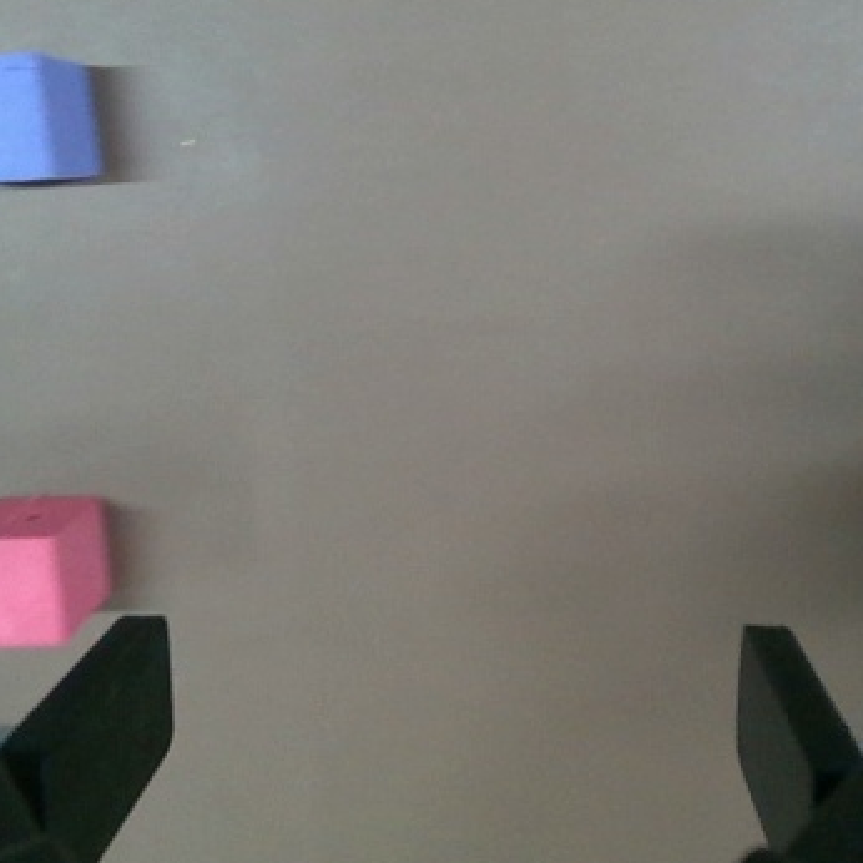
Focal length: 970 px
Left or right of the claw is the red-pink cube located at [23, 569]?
left
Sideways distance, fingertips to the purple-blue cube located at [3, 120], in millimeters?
left: 232 mm
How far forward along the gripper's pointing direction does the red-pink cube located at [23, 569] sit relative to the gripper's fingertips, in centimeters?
32.0 cm
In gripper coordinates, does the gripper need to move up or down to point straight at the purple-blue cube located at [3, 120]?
up
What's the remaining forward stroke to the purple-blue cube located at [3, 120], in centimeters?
30.1 cm
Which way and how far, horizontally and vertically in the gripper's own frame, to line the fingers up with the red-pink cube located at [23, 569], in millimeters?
left: 243 mm; down: 98 mm
